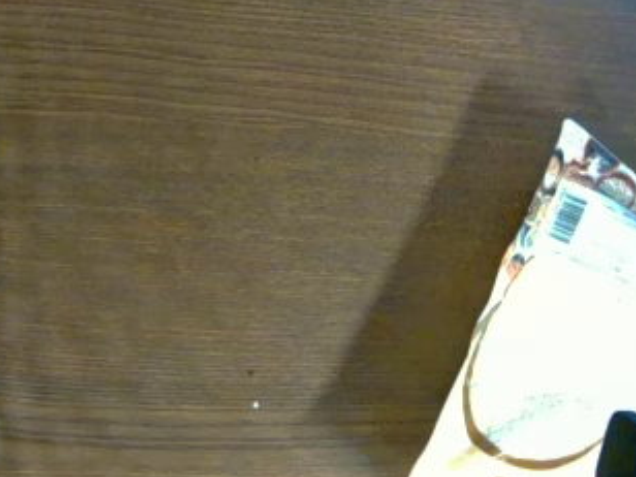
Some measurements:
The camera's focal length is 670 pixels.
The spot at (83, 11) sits 31.6 cm from the camera.
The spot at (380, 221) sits 34.3 cm from the camera.
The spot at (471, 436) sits 32.1 cm from the camera.
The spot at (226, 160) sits 33.0 cm from the camera.
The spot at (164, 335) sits 33.0 cm from the camera.
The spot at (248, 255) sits 33.4 cm from the camera.
